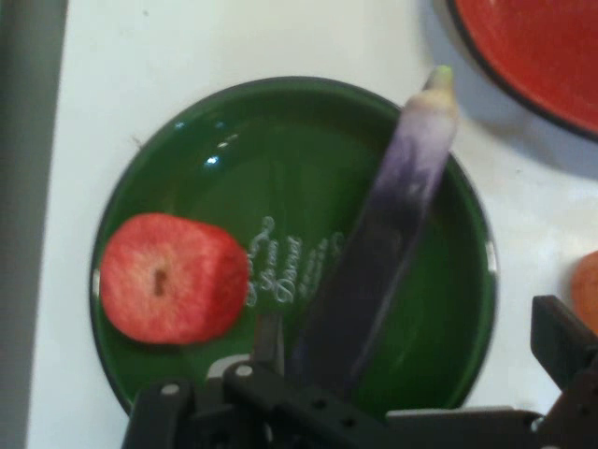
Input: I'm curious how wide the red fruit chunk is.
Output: 3.0 inches.
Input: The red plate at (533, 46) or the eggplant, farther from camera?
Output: The red plate.
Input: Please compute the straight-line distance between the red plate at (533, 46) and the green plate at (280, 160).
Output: 6.2 inches.
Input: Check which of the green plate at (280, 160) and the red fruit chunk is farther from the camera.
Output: The green plate.
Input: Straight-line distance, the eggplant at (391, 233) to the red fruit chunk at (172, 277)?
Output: 4.3 inches.
